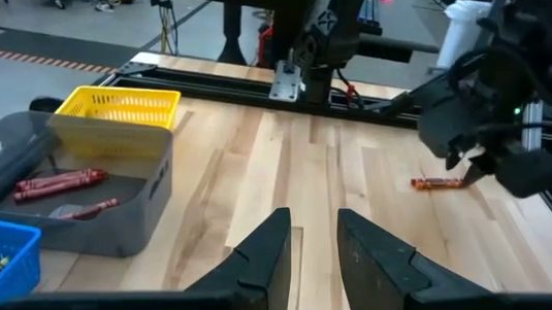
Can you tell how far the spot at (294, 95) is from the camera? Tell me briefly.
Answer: 2 feet, roughly.
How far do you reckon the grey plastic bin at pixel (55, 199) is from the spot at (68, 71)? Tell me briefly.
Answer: roughly 8 feet
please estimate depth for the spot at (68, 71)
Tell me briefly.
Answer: Depth: 8 feet.
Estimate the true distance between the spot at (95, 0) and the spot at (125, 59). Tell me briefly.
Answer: Straight line: 5 feet.
